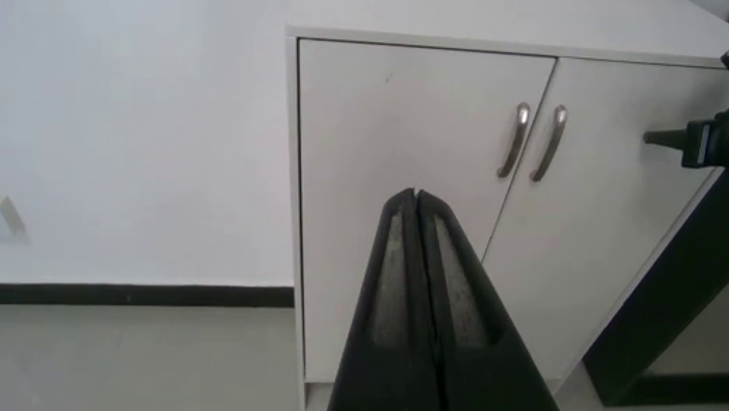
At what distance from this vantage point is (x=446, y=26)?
0.400 meters

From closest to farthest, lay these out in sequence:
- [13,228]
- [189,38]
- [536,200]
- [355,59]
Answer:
[355,59] < [536,200] < [189,38] < [13,228]

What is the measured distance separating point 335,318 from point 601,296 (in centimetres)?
37.9

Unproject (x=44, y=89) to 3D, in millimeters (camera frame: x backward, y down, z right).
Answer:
(-684, -166, -460)

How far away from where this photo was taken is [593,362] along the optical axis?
0.931 metres

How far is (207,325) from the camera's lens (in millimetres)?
966

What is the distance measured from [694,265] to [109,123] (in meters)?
0.923

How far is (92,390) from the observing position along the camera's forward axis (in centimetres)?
85.6

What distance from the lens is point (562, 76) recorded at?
0.416 meters

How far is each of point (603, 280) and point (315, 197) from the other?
1.371 ft

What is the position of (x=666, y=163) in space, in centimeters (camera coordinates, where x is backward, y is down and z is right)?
(-49.1, -4.5, 32.9)

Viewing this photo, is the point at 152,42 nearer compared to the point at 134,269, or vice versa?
the point at 152,42

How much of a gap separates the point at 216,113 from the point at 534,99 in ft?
1.577

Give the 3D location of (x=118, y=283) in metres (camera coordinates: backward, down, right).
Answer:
(-0.952, 0.160, -0.500)

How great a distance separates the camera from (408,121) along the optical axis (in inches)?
16.99

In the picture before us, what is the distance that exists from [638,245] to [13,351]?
3.635 feet

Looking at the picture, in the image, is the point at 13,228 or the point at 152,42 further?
the point at 13,228

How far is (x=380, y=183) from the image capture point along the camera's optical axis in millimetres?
477

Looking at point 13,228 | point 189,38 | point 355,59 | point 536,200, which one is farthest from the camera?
point 13,228

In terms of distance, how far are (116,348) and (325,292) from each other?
0.583m

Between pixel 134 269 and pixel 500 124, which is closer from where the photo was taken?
pixel 500 124

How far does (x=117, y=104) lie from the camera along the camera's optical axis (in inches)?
27.64

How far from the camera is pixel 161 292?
3.171 ft
